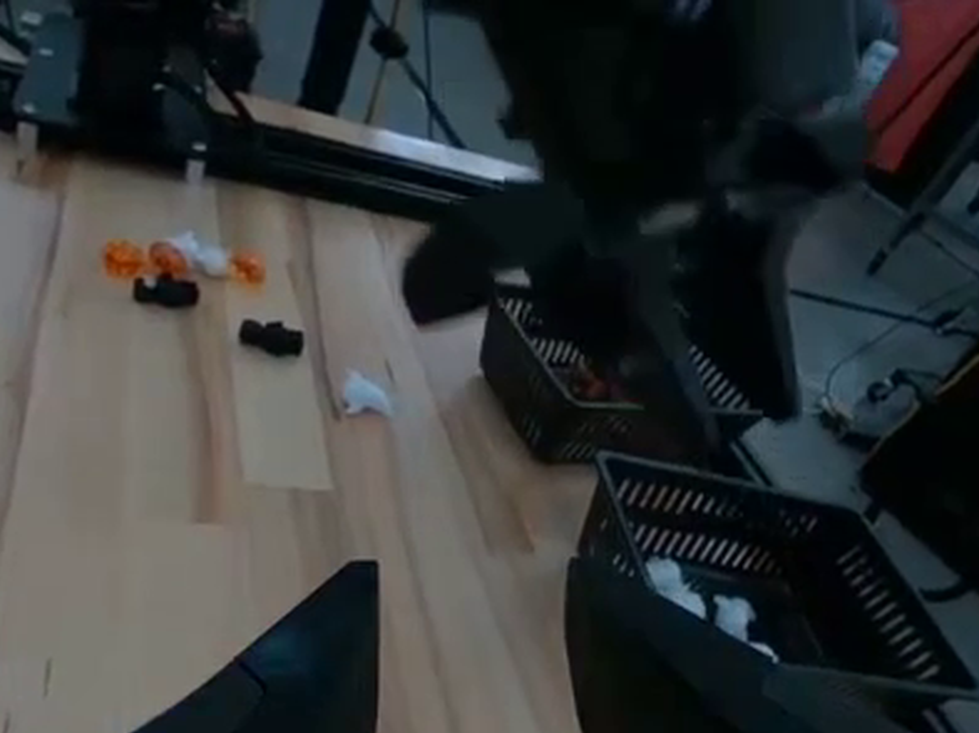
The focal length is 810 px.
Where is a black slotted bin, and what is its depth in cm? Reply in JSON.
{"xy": [774, 547], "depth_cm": 42.2}
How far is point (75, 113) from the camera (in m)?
0.519
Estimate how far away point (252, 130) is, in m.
0.598
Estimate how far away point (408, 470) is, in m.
0.401
